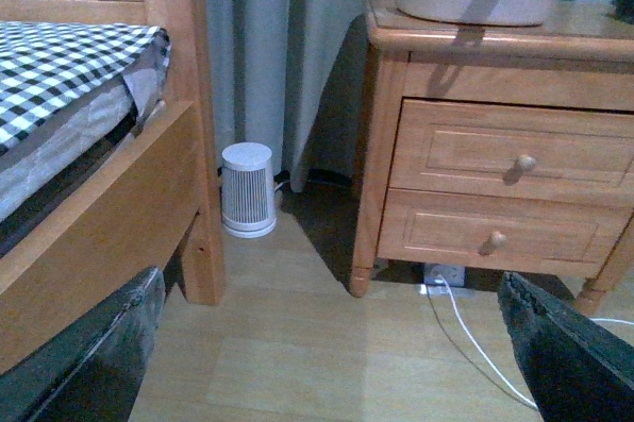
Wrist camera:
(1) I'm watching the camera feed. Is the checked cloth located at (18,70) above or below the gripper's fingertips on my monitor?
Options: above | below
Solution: above
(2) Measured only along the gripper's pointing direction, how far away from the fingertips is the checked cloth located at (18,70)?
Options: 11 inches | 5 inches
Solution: 11 inches
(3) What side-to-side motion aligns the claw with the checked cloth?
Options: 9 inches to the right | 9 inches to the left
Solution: 9 inches to the left
